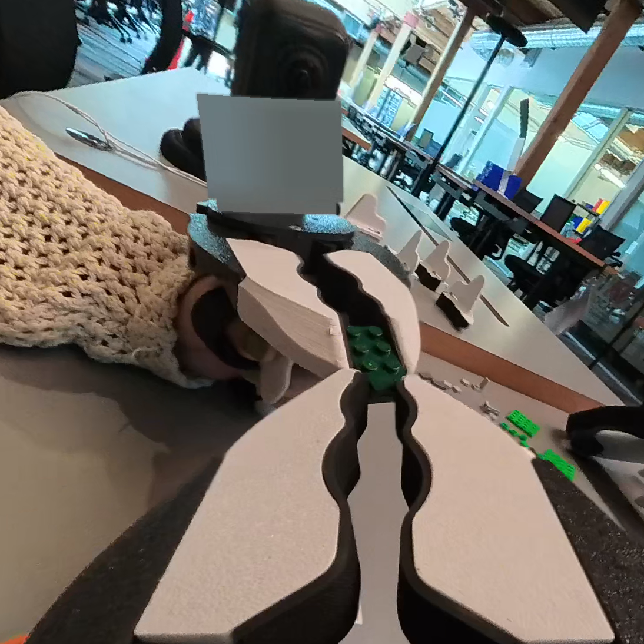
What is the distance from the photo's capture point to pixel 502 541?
68 millimetres

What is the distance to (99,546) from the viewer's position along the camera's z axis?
0.17 metres

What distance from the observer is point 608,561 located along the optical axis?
2.45 inches

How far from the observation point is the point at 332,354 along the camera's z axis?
0.15 m

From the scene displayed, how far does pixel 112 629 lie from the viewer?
2.38 inches

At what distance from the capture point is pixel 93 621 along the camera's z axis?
0.203ft

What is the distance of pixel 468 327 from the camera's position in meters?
0.57
